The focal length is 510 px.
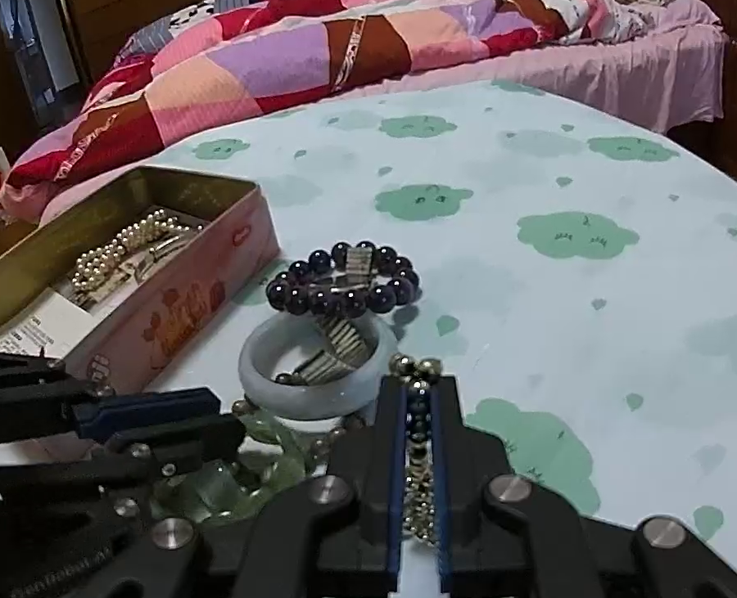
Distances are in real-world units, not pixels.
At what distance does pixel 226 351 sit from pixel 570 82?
1106 millimetres

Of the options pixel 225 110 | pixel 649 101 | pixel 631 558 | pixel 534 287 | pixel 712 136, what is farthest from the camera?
pixel 712 136

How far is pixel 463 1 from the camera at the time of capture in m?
1.141

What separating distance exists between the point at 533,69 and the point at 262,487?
1126 mm

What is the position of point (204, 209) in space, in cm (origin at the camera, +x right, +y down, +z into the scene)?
(-12.2, -6.4, 35.3)

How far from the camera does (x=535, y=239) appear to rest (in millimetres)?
280

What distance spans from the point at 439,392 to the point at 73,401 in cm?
13.6

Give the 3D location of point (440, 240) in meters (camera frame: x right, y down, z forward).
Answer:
(0.043, -0.035, 0.298)

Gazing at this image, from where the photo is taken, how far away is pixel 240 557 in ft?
0.224

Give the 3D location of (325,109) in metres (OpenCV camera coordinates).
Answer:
(-0.046, -0.194, 0.489)

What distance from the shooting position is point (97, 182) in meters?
0.872

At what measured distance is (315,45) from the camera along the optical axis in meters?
0.967

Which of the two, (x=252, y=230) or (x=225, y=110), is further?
(x=225, y=110)

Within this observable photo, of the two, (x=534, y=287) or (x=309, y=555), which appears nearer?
(x=309, y=555)

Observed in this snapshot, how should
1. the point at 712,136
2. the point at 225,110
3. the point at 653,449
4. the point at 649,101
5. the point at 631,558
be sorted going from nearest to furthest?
1. the point at 631,558
2. the point at 653,449
3. the point at 225,110
4. the point at 649,101
5. the point at 712,136

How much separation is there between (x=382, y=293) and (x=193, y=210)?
0.642 feet

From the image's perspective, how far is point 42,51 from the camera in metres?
3.713

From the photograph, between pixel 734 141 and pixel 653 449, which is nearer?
pixel 653 449

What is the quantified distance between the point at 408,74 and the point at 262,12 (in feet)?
1.518

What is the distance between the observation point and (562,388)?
7.81 inches

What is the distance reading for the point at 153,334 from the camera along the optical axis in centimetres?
24.5

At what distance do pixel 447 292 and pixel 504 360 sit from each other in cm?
5.6

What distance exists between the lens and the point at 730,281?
21.2cm
